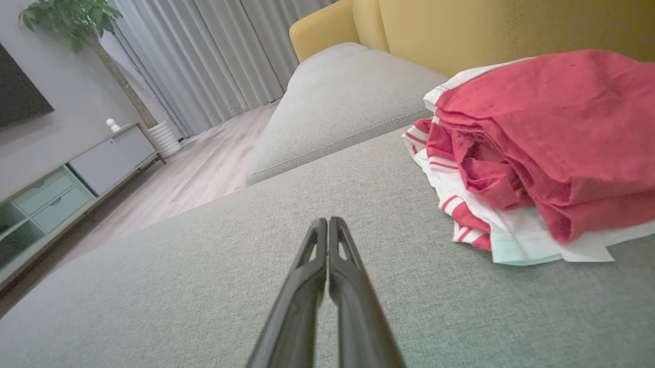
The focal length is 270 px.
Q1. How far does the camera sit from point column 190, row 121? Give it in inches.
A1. ~146.9 in.

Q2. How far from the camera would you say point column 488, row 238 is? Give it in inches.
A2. ~6.7 in.

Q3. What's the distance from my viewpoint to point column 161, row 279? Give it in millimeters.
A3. ~288 mm.

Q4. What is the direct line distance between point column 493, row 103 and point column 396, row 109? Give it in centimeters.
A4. ~39.0 cm.

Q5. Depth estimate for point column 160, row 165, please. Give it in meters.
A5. ~2.954 m.

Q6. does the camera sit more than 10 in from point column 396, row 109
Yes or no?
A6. Yes.

